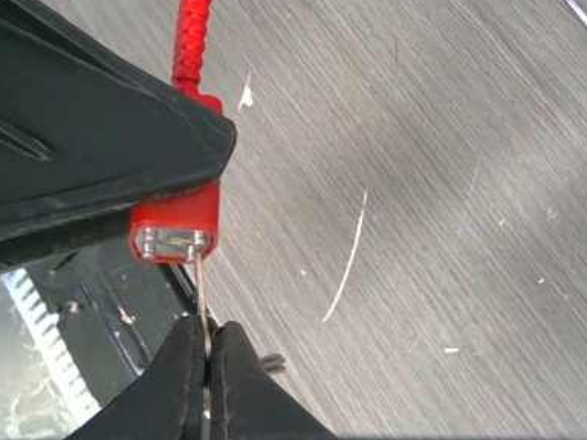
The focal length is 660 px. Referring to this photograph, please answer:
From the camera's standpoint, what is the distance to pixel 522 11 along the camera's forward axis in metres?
0.348

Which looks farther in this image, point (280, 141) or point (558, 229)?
point (280, 141)

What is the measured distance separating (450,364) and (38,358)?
0.297 meters

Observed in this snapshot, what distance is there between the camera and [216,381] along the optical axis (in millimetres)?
102

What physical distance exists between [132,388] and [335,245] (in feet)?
0.956

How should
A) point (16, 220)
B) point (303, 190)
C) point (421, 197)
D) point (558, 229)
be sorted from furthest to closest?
1. point (303, 190)
2. point (421, 197)
3. point (558, 229)
4. point (16, 220)

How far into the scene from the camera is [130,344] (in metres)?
0.440

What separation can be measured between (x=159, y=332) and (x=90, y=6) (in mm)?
234

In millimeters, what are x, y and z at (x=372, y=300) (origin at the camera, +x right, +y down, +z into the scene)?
(43, 45, 375)

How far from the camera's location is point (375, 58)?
1.239ft

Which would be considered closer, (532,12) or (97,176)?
(97,176)

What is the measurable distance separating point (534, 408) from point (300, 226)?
157 millimetres

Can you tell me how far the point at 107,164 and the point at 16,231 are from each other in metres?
0.021

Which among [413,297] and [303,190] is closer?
[413,297]

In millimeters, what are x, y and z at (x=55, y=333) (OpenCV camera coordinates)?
(-175, 84, 467)

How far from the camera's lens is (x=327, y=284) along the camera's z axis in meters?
0.386

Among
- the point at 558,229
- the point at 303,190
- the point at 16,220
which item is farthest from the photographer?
the point at 303,190

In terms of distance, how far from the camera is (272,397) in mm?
95

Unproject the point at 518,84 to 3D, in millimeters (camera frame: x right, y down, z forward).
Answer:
(111, -67, 347)

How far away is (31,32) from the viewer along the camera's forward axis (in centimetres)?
12.2

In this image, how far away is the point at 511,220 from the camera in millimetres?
347

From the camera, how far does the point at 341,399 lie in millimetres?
382

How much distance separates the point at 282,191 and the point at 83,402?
213mm
